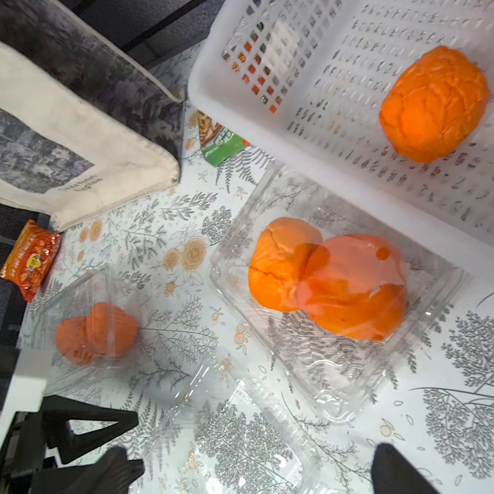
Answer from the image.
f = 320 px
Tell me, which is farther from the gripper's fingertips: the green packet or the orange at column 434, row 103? the green packet
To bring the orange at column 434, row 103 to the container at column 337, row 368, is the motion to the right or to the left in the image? left
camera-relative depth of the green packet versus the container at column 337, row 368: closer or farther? farther
